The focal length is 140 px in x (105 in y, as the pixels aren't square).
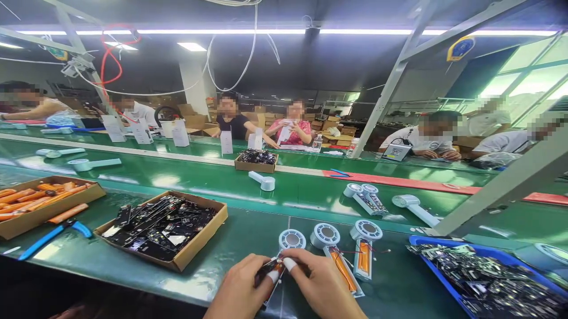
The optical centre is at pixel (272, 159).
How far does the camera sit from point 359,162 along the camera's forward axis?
117.4 centimetres

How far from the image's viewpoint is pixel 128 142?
122.0cm

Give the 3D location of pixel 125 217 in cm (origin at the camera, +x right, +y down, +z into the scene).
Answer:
(-34.6, 18.0, 32.9)

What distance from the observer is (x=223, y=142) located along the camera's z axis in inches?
35.61

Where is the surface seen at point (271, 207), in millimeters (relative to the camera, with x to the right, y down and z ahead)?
(-3, 215, 473)

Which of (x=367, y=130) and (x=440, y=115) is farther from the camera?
(x=440, y=115)

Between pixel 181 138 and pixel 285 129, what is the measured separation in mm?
765

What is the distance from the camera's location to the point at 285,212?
1.480 feet

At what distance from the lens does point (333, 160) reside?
117.8cm

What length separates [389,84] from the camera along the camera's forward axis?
74.7 centimetres

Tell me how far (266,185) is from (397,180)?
75.2 cm

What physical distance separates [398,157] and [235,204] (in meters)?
1.293

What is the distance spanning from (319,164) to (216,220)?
3.460ft

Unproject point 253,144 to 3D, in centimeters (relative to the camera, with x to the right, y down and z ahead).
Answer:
(-11.3, -12.8, 86.2)

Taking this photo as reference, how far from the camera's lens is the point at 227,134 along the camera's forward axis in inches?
35.65

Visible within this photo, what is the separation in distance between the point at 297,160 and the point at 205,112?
545.9 cm

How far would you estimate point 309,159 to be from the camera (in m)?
1.233

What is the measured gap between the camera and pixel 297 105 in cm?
127.2

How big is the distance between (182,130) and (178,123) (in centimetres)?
9.6
